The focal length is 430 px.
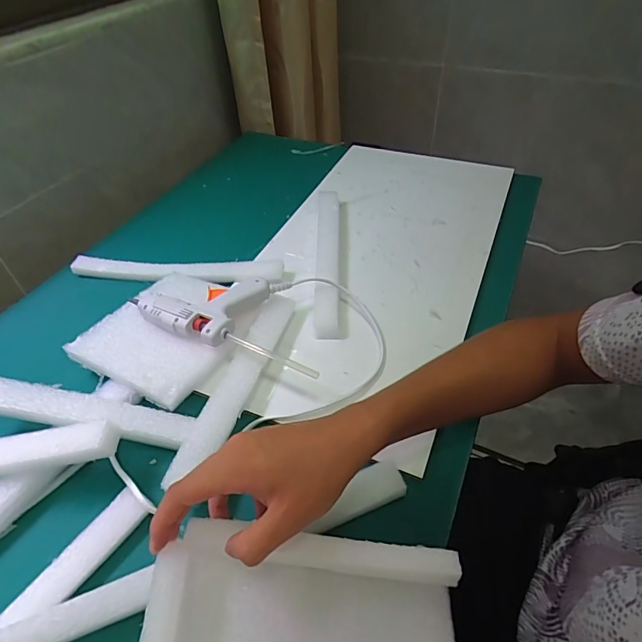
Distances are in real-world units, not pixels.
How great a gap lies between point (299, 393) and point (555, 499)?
0.30 m

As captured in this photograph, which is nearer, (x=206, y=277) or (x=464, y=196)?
(x=206, y=277)

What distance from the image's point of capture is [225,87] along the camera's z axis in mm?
1080

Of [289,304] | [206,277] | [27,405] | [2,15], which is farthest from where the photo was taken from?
[2,15]

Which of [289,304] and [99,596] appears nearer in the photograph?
[99,596]

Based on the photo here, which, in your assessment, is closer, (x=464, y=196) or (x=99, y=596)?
(x=99, y=596)

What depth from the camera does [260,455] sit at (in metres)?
0.28

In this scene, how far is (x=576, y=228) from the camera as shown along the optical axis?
121.2 cm

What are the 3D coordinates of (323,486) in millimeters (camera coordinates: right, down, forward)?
(2, 106, 278)

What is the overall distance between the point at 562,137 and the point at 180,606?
117.0 centimetres

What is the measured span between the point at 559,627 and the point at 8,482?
45.3 centimetres

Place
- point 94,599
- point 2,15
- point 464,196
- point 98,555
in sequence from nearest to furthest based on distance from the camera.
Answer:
point 94,599 < point 98,555 < point 464,196 < point 2,15

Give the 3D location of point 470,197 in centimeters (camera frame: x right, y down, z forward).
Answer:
(23.8, -19.8, 69.2)

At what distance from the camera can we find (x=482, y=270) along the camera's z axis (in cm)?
57.0

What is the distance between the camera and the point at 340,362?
1.556 ft

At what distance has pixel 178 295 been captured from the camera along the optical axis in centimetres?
51.7

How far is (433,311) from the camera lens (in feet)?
1.72

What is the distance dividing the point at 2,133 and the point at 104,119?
19.1cm

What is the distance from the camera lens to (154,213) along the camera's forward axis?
75.7 centimetres

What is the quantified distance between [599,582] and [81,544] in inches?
14.99

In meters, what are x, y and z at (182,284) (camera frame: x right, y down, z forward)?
(-0.176, -0.047, 0.552)

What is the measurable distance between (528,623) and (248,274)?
474 mm

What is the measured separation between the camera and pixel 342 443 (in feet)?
0.96
